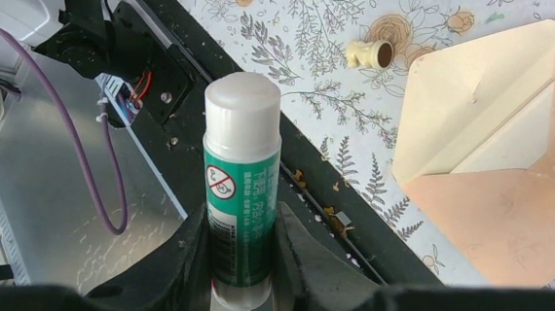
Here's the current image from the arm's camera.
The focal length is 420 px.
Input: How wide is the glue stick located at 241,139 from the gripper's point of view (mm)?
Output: ~18 millimeters
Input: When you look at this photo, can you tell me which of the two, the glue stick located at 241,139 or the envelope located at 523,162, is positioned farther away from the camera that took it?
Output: The envelope
